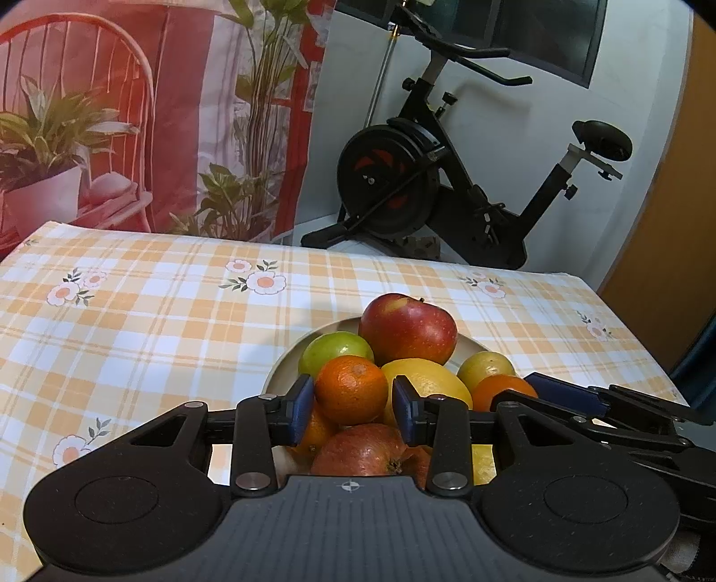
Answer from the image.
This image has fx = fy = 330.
distance camera the point at (x=321, y=169)
Measure in mm.
1423

How far is the point at (x=133, y=536) from where the picture was taken? Measure in mm.
38

How far does the point at (x=259, y=388) lie from the point of view of this shot? Measure in mm.
219

